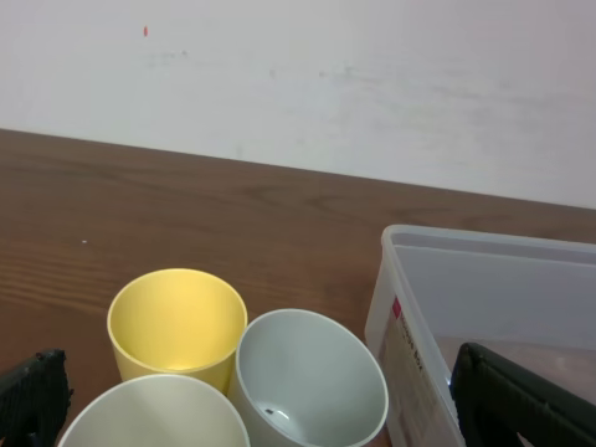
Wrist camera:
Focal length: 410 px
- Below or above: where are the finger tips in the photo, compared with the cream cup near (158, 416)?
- above
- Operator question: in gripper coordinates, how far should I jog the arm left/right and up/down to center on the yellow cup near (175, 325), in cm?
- 5.0 centimeters to the left / 10.5 centimeters down
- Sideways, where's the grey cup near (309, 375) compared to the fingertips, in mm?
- 36 millimeters to the right
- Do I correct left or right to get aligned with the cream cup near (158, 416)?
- left
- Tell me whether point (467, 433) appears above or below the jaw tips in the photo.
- below
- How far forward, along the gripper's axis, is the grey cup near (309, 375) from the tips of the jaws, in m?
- 0.110 meters
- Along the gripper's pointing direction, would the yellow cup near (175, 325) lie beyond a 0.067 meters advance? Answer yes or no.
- yes
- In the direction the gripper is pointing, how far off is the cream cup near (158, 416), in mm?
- 60 millimeters
